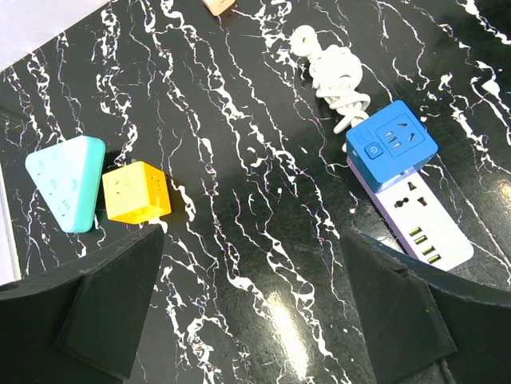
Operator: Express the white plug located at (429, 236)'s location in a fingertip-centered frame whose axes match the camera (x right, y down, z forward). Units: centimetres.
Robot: (17.6, 2.2, 16.0)
